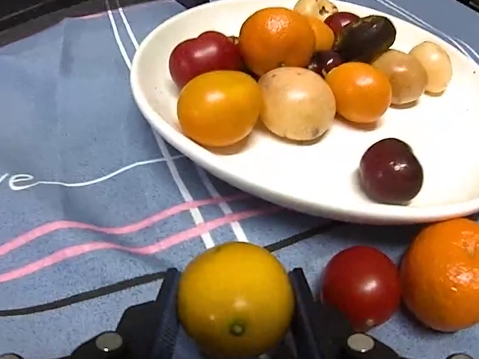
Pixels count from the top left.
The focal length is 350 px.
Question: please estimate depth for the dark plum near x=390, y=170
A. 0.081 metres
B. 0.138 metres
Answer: B

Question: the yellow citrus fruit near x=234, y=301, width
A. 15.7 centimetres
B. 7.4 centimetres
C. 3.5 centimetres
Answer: C

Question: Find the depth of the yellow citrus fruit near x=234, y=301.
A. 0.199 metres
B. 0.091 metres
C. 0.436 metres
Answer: B

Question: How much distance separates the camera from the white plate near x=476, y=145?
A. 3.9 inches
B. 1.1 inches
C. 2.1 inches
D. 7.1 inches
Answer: D

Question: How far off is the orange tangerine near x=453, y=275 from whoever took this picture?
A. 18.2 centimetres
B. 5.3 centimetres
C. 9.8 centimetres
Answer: C

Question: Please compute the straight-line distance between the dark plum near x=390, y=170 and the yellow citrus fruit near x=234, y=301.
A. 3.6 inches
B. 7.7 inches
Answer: A

